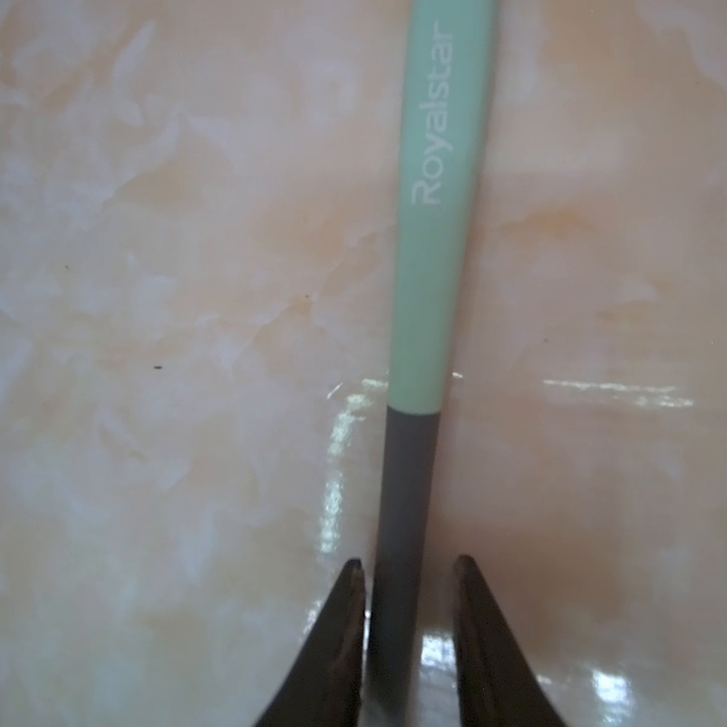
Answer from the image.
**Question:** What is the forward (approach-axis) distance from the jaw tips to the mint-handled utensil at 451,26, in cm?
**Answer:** approximately 4.2 centimetres

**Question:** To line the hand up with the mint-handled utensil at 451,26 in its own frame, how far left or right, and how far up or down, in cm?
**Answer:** 0.9 centimetres to the right and 10.6 centimetres up

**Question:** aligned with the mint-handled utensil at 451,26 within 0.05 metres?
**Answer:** no

